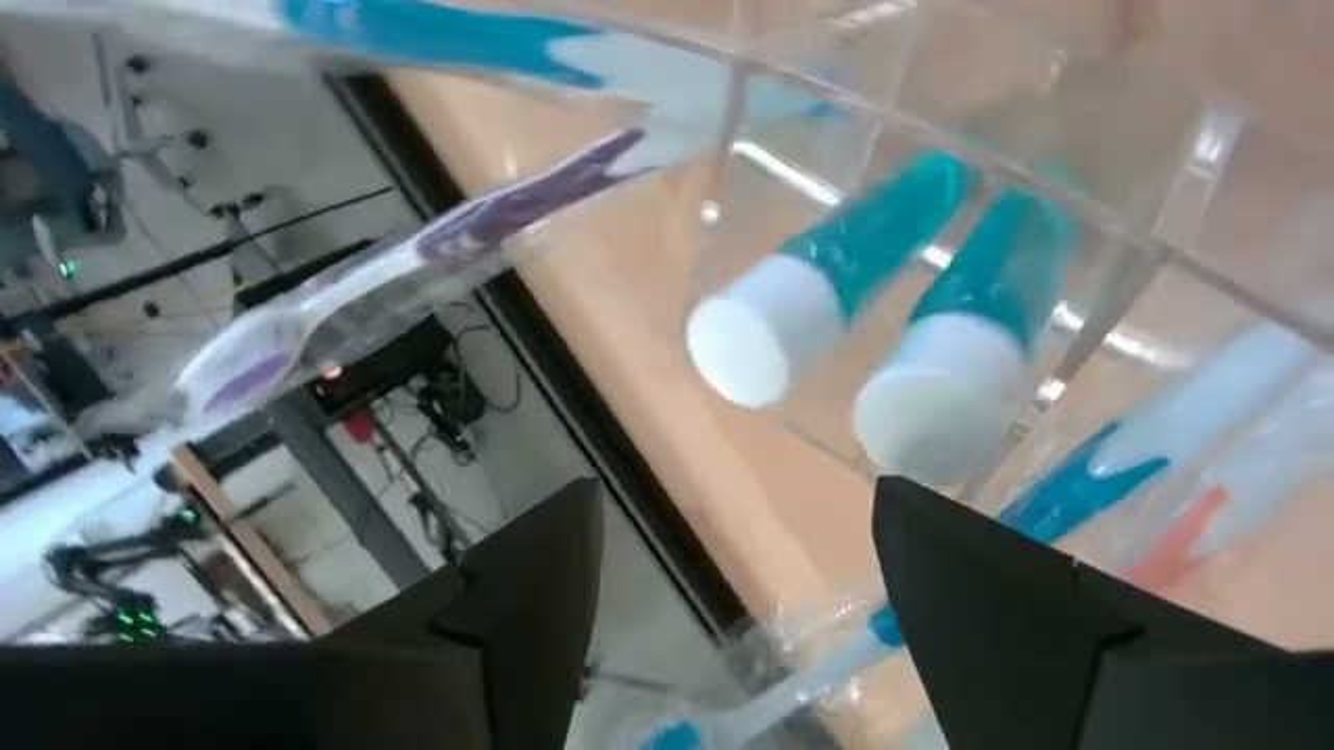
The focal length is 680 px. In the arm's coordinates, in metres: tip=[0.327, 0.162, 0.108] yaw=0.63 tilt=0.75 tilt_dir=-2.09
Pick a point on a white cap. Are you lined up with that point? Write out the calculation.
White cap: pixel (766, 326)
Going straight down, the gripper lands at: (983, 263)
Offset right in the picture: about -0.008 m
Offset up in the picture: about 0.021 m (measured parallel to the ground, though from here the point appears below the landing spot)
Picture right, in the arm's axes = (cos(yaw), sin(yaw)) = (cos(0.63), sin(0.63)) = (0.808, 0.589)
Picture up, in the arm's axes = (-sin(yaw), cos(yaw)) = (-0.589, 0.808)
Move = offset right * picture right + offset up * picture up = -0.008 * (0.808, 0.589) + 0.021 * (-0.589, 0.808) = (-0.019, 0.012) m
New position = tip + move = (0.327, 0.162) + (-0.019, 0.012) = (0.308, 0.174) m
Length of the move = sqrt((-0.019)^2 + 0.012^2) = 0.022 m
Lined up (within 0.02 m)? 0.022 >= 0.02, so no
